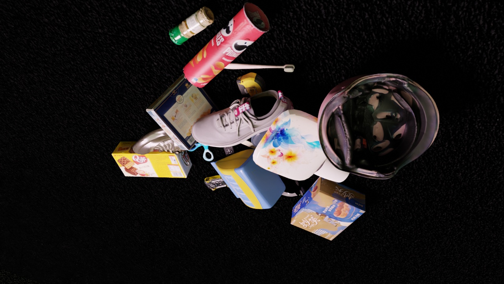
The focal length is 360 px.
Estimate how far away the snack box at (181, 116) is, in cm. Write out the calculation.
Opposite edges: (153, 102), (194, 144)
Real size parallel to the image plane ≈ 15.2 cm
Apparent size = √((194 − 153)² + (144 − 102)²) = 59 px
Depth = focal length × real size ÷ apparent size = 360 × 15.2 ÷ 59 = 92.7 cm
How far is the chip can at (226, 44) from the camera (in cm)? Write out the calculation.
Opposite edges: (262, 11), (191, 84)
Real size parallel to the image plane ≈ 23.1 cm
Apparent size = √((262 − 191)² + (84 − 11)²) = 102 px
Depth = focal length × real size ÷ apparent size = 360 × 23.1 ÷ 102 = 81.5 cm
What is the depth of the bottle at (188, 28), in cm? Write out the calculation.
Opposite edges: (171, 40), (212, 11)
Real size parallel to the image plane ≈ 11.2 cm
Apparent size = √((212 − 171)² + (40 − 11)²) = 50 px
Depth = focal length × real size ÷ apparent size = 360 × 11.2 ÷ 50 = 80.6 cm
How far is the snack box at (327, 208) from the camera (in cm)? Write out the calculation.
Opposite edges: (302, 196), (357, 218)
Real size parallel to the image plane ≈ 18.8 cm
Apparent size = √((357 − 302)² + (218 − 196)²) = 59 px
Depth = focal length × real size ÷ apparent size = 360 × 18.8 ÷ 59 = 114.7 cm
